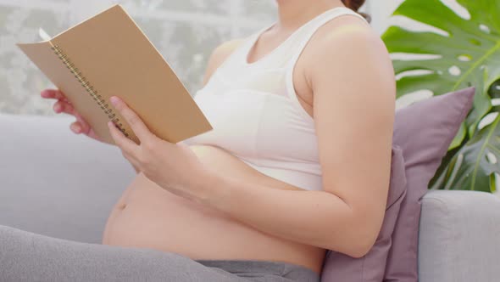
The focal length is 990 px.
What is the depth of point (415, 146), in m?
1.569
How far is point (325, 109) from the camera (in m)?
1.387
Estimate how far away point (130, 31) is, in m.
1.243
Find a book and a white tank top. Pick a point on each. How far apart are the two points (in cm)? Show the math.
Book: pixel (117, 74), depth ≈ 129.5 cm
White tank top: pixel (266, 109), depth ≈ 146.0 cm
Gap across the image ≈ 20.3 cm
Depth gap = 146.0 − 129.5 = 16.5 cm
Distance = √(gap across the image² + depth gap²) = √(20.3² + 16.5²) = 26.2 cm
